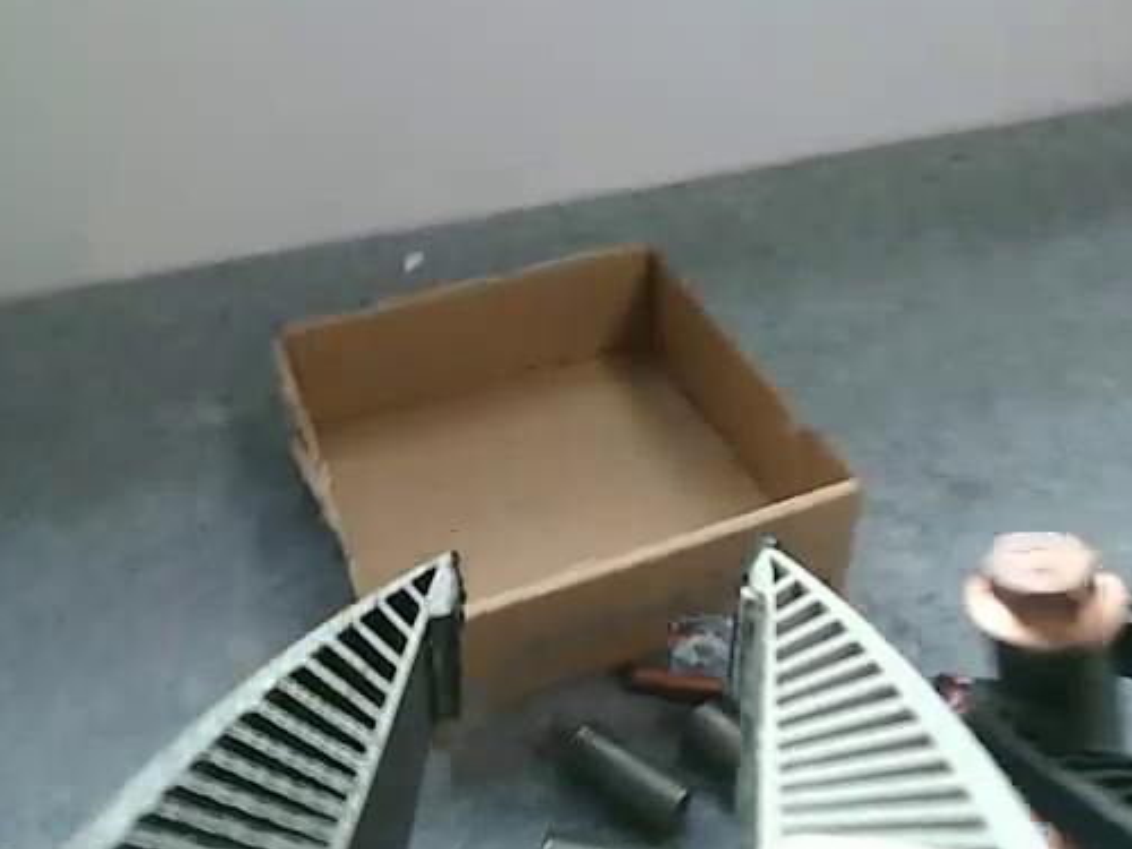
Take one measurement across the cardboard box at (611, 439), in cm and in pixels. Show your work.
True size ≈ 16.1 cm
Endpoints: (340, 536), (769, 383)
Size in pixels = √((769 − 340)² + (536 − 383)²) = 455 px
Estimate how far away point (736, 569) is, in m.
0.31
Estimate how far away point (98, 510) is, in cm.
39.1
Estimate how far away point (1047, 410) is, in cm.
39.6
